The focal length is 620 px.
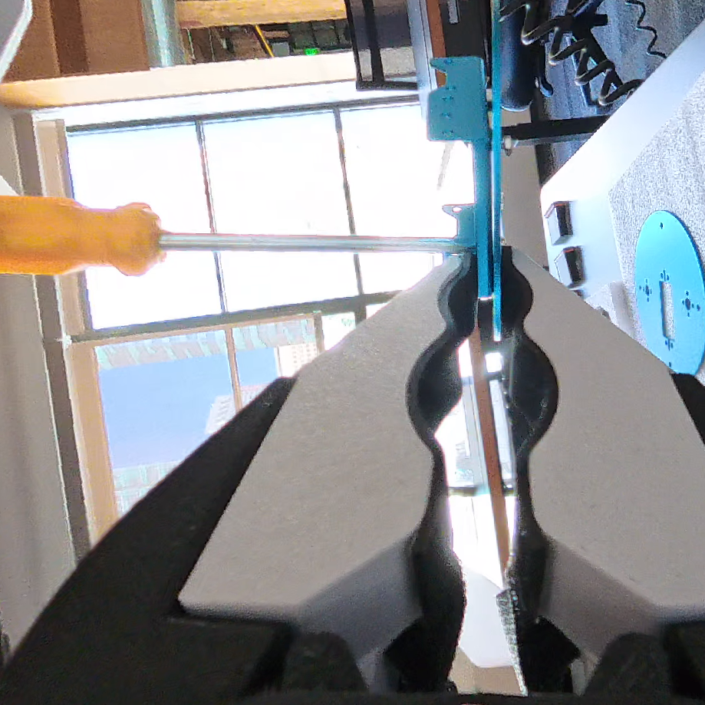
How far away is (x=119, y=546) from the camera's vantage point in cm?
8.0

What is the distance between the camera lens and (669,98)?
35.7 centimetres

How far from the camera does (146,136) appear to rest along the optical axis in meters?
3.888

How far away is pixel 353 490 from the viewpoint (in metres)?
0.080

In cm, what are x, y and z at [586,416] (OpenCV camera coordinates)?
(3.4, 0.9, 8.3)

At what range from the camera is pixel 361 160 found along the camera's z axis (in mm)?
3799

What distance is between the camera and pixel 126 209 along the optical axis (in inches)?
6.34

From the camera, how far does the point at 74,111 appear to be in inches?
143.72

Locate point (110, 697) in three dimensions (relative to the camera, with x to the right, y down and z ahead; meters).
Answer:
(-0.021, 0.032, 0.066)

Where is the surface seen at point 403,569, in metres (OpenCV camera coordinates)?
(0.007, 0.024, 0.072)

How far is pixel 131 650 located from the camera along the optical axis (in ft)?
0.227

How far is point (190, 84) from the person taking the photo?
336.7cm
